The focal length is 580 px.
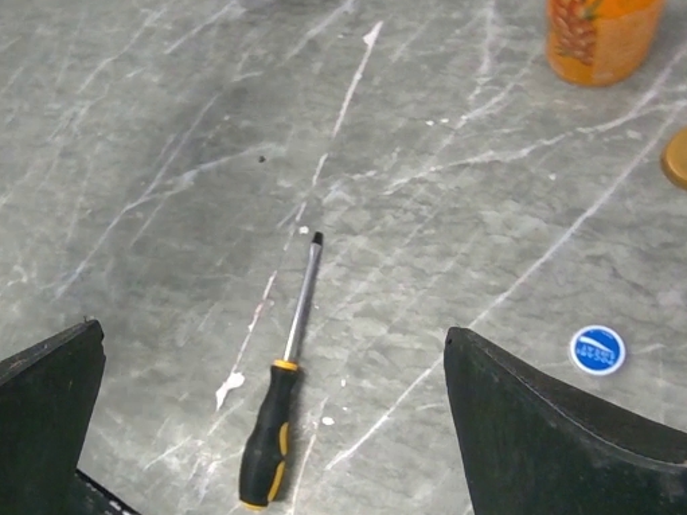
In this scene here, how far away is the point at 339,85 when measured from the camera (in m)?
0.466

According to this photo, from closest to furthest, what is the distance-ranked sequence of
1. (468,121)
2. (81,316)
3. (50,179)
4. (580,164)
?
(580,164), (468,121), (81,316), (50,179)

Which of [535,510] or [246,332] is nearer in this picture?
[535,510]

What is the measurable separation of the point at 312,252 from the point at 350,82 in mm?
139

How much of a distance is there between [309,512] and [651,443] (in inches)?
14.28

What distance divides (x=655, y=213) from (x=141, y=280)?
1.259 feet

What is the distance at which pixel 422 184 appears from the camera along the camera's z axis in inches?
16.82

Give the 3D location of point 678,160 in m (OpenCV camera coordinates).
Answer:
(0.202, -0.059, 0.371)

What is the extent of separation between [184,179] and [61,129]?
16.5 cm

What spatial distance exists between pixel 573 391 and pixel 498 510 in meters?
0.028

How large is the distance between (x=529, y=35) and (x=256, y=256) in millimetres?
256

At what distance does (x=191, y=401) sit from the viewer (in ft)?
1.470

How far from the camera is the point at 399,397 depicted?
0.400 metres

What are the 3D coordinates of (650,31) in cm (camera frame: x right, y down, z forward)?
(17.9, -13.3, 35.9)

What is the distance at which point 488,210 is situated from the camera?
40.9cm

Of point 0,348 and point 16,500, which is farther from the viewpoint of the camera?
point 0,348

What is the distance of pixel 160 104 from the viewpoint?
0.520 meters

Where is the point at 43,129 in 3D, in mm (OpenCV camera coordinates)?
(-301, -128, 561)

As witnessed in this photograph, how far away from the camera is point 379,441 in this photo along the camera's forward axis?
39.8 centimetres

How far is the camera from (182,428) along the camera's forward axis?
44.5cm

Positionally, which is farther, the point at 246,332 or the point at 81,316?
the point at 81,316

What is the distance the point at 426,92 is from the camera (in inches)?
17.37

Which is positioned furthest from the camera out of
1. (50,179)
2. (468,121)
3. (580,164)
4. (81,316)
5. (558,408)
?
(50,179)
